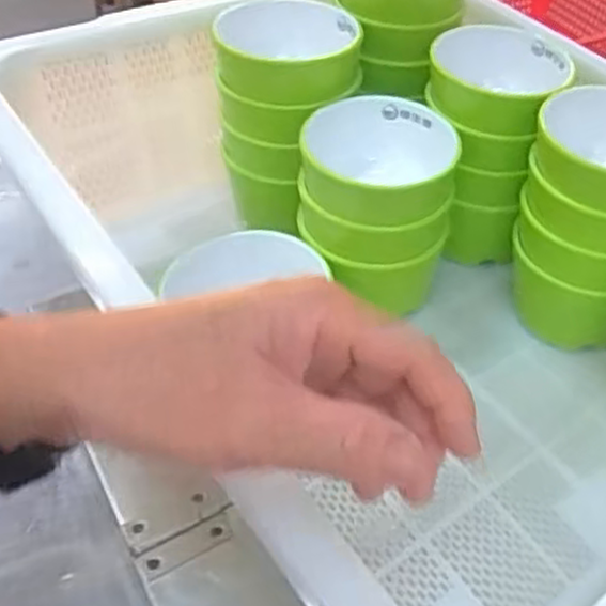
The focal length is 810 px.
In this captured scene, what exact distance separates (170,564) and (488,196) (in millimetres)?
313

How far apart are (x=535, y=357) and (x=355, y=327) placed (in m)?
0.344

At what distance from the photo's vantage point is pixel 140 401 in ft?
0.896

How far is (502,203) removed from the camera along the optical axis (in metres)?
0.597

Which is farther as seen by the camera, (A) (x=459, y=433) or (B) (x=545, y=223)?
(B) (x=545, y=223)

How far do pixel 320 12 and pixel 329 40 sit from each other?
0.079ft

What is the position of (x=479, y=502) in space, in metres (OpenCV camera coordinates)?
(0.109, 0.120, 0.514)

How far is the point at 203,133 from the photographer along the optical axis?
66.9 cm

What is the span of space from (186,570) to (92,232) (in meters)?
0.207

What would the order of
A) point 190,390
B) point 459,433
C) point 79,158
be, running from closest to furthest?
point 190,390 → point 459,433 → point 79,158

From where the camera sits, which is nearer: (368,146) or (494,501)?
(494,501)

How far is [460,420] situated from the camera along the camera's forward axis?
29.5cm

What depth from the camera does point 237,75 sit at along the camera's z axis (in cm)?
59.5

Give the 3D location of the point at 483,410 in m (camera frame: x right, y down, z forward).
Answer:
(0.122, 0.072, 0.555)

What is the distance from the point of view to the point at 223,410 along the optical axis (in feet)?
0.880

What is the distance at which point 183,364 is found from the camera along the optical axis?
0.886 ft

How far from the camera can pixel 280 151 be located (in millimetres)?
611

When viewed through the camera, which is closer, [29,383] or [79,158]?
[29,383]

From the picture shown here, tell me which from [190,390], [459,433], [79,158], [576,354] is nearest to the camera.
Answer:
[190,390]

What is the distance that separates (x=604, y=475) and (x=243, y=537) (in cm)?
22.4

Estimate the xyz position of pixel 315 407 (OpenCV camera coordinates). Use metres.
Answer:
(0.005, 0.032, 0.273)

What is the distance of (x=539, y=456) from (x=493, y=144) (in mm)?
213

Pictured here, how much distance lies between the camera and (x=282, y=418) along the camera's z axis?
268mm
